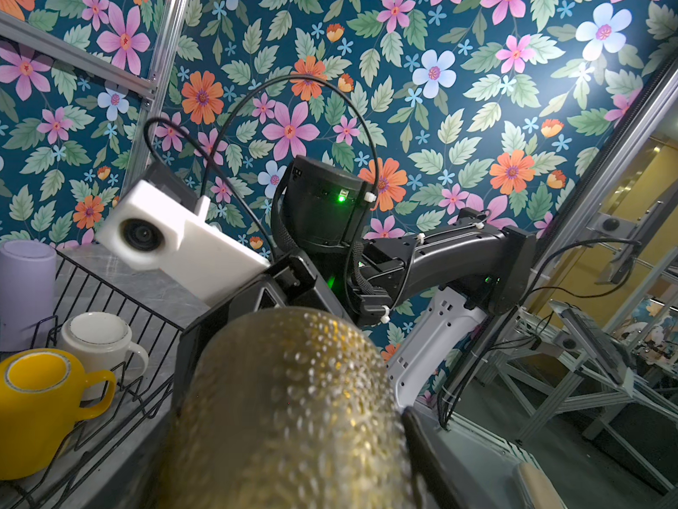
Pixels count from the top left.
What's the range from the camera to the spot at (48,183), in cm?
53.3 centimeters

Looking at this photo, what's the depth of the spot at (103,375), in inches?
11.8 inches

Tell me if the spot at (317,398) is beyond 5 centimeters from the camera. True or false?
true

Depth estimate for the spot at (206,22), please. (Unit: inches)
26.5 inches

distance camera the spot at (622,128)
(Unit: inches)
26.8 inches

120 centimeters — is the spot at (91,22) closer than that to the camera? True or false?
true

